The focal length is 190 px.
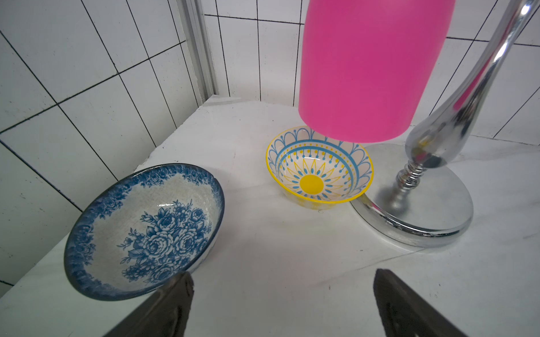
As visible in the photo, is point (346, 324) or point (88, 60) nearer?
point (346, 324)

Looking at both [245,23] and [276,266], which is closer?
[276,266]

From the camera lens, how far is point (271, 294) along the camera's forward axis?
17.2cm

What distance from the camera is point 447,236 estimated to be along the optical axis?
205mm

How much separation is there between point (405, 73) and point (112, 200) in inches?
10.72

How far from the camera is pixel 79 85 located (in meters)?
0.256

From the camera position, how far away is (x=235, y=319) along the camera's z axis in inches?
6.26

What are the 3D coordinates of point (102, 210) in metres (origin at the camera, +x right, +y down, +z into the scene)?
(-0.168, 0.040, 0.197)

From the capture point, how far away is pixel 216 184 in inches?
7.41

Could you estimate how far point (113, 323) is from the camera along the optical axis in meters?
0.153

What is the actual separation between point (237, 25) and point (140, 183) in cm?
27.6

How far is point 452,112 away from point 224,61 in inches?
13.46

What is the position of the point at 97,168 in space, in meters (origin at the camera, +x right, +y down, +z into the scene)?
(-0.239, 0.000, 0.272)

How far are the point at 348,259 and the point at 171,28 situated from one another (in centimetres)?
43.2

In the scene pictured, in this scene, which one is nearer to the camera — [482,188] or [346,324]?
[346,324]

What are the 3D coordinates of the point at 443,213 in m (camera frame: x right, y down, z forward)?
(0.205, 0.049, 0.222)

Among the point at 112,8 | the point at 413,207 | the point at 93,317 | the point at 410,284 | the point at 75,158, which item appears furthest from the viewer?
the point at 112,8

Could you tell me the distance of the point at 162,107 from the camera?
1.183 feet

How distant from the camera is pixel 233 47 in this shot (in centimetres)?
34.3

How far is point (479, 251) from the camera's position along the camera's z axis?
0.199 m

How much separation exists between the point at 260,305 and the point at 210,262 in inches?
2.35

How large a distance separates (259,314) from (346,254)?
0.099m

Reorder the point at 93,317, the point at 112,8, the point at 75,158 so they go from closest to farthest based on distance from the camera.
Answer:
the point at 93,317 < the point at 75,158 < the point at 112,8
